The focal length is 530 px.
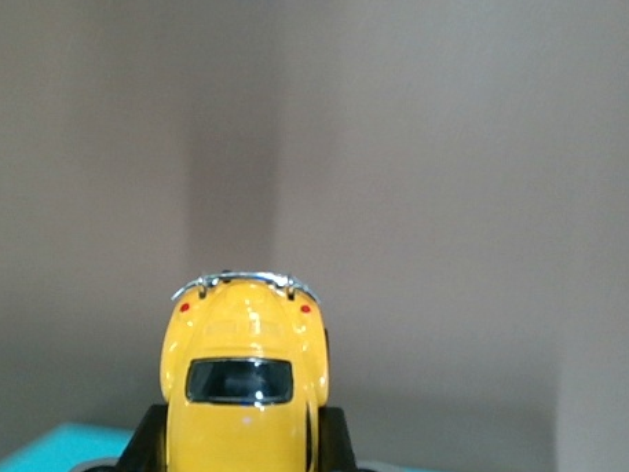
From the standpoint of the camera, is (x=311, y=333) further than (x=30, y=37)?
No

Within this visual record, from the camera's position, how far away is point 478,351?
30.4 centimetres

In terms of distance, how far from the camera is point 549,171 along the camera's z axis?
29.5 cm

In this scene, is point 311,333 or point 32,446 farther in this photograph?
point 32,446

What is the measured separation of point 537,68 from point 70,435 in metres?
0.34

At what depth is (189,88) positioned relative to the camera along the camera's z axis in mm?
296

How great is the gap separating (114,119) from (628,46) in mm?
281

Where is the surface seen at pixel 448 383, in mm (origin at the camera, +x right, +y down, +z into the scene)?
(75, 84, 305)

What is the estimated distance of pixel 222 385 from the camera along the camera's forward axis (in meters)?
0.13

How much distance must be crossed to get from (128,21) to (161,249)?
0.427 feet

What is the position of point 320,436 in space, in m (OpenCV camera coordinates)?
(0.001, 0.053, 0.139)

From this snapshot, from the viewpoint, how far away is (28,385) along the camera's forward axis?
31.3cm

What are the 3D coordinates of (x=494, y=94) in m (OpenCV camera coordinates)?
(0.096, -0.076, 0.292)

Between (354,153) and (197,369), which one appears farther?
(354,153)

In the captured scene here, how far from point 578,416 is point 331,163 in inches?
7.85

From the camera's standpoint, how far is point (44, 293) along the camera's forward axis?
0.31m

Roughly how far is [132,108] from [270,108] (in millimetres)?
79

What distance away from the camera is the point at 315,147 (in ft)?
0.97

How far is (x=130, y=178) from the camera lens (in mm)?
301

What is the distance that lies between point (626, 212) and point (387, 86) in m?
0.15

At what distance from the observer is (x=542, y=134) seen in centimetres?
29.3
